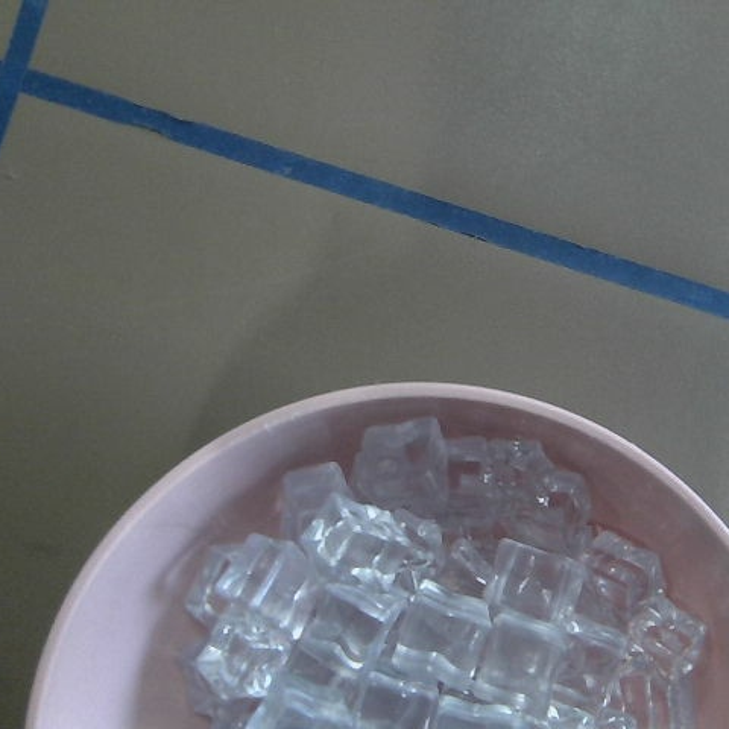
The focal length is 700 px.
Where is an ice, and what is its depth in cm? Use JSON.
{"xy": [442, 631], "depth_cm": 21.6}
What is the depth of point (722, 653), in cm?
21.3
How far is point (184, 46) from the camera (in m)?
0.28
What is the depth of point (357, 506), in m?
0.22
